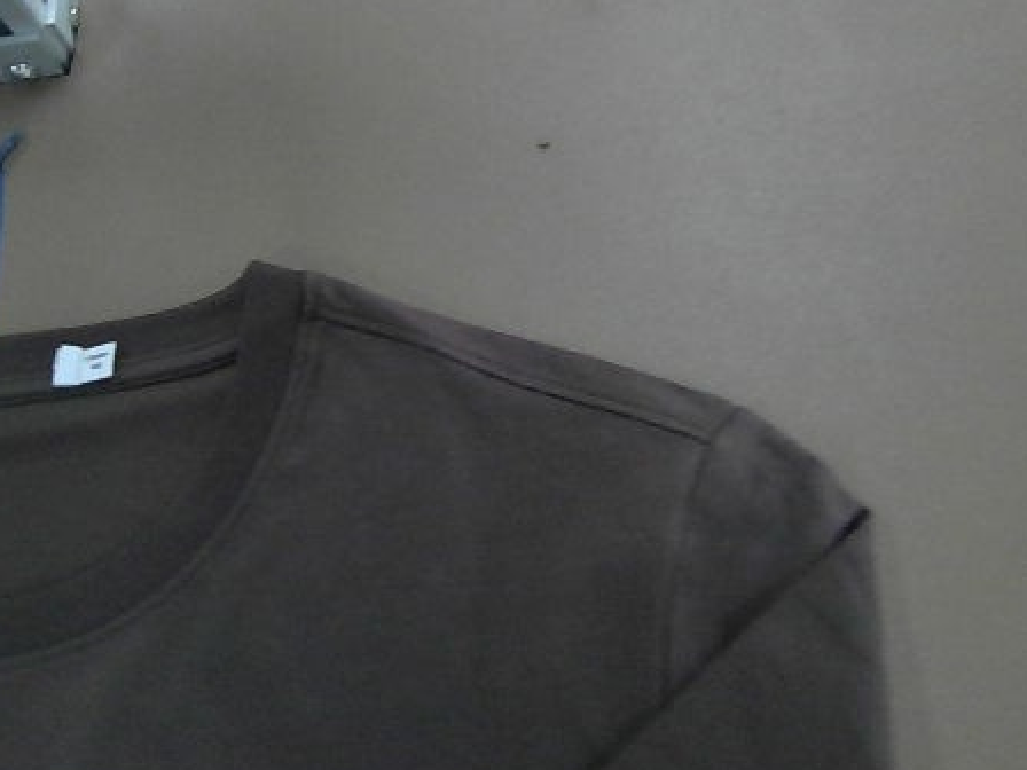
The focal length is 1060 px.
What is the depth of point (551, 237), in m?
0.333
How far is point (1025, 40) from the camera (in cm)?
34.4
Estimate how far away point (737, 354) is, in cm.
31.4
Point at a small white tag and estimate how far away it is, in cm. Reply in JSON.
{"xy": [74, 365], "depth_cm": 32.9}
